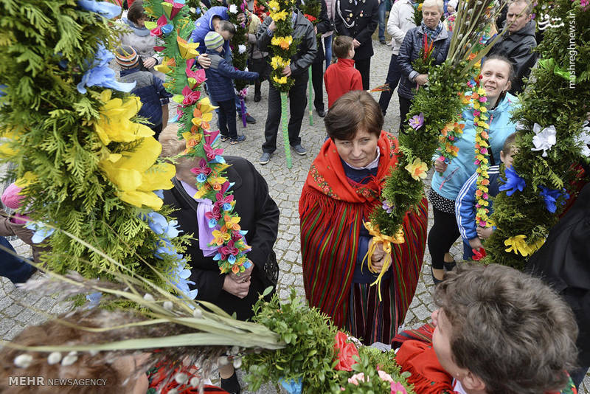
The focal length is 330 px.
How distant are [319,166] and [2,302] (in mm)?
4144

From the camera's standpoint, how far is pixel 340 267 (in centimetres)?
276

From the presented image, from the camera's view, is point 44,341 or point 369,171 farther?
point 369,171

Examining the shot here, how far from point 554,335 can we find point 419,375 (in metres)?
0.64

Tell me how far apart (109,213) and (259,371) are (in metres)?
0.77

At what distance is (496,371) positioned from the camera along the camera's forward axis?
3.83 feet

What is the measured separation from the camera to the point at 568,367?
1185mm

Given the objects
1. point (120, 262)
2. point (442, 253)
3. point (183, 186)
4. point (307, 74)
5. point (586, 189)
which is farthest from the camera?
point (307, 74)

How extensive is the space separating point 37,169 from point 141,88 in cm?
410

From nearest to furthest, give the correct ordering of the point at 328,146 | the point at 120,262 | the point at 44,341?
the point at 44,341
the point at 120,262
the point at 328,146

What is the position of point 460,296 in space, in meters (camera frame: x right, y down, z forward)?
(0.66, 0.40, 1.30)

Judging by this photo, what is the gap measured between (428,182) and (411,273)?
2957mm

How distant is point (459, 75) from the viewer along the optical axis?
159 centimetres

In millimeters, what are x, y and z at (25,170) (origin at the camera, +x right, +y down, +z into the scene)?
(-766, -76, 927)

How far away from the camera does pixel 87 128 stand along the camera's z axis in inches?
38.4

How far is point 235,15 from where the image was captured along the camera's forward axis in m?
6.72

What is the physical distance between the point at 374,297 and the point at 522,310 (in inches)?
70.9

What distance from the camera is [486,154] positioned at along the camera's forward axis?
9.73 ft

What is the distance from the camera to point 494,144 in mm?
3182

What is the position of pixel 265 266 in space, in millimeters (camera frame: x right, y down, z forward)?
(-246, 575, 2691)

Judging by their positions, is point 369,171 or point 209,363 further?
point 369,171

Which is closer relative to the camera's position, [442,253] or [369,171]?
[369,171]

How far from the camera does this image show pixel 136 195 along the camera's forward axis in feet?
3.51
